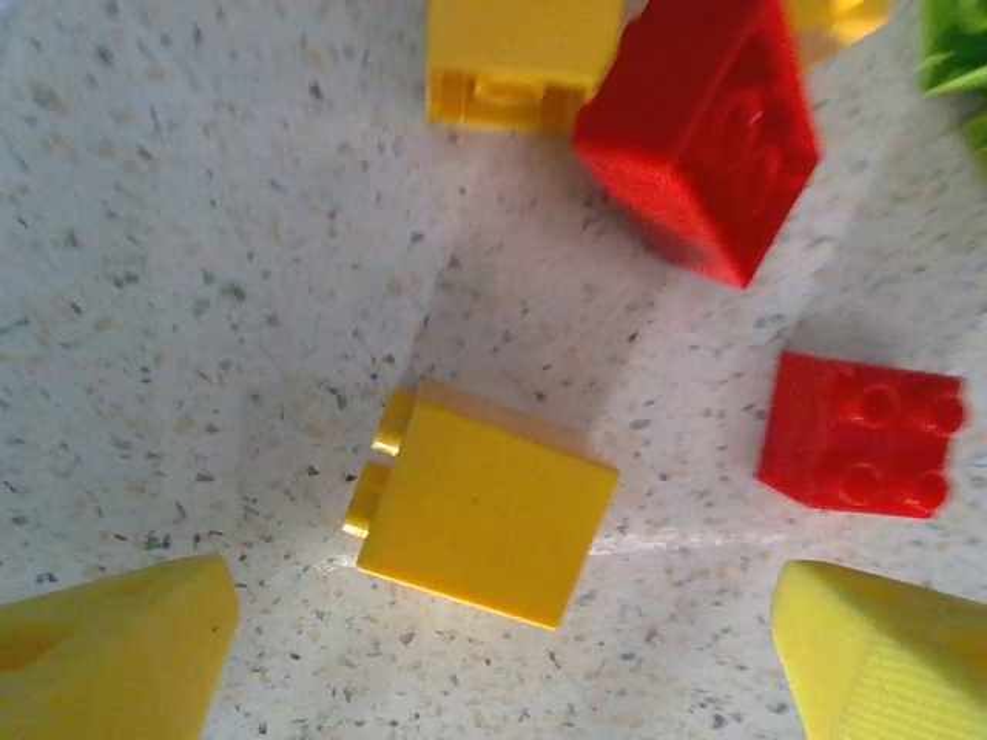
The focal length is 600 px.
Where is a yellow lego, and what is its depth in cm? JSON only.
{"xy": [486, 506], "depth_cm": 10.4}
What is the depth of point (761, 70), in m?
0.094
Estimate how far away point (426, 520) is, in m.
0.103
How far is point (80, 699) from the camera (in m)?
0.061
